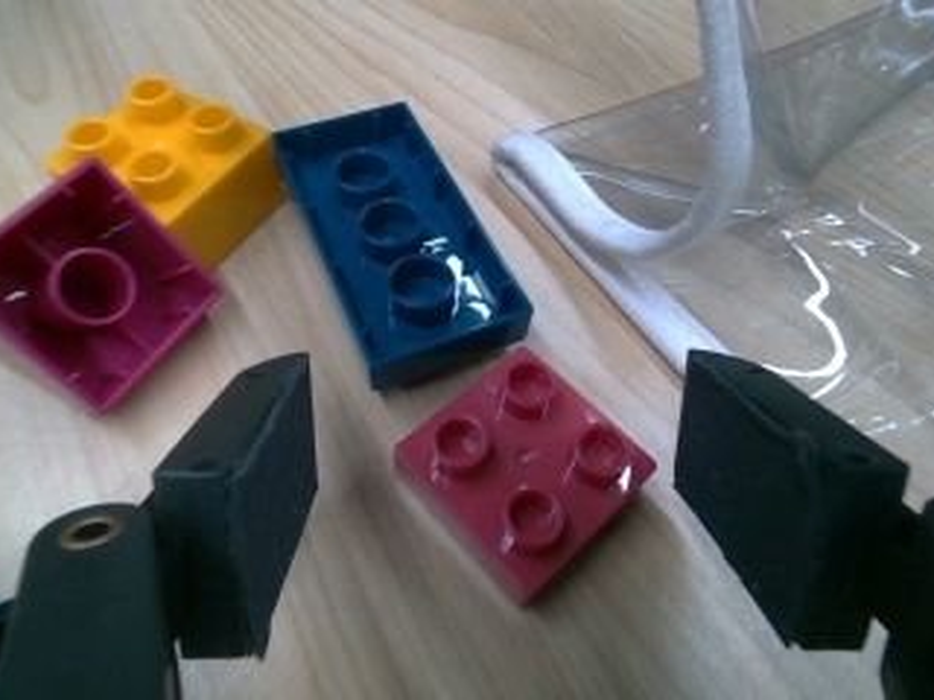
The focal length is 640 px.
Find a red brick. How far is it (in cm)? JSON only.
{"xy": [526, 471], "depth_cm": 10.2}
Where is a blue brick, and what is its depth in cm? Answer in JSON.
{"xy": [401, 243], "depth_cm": 12.2}
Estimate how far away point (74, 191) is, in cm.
10.5
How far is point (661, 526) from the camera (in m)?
0.108
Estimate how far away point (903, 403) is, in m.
0.121
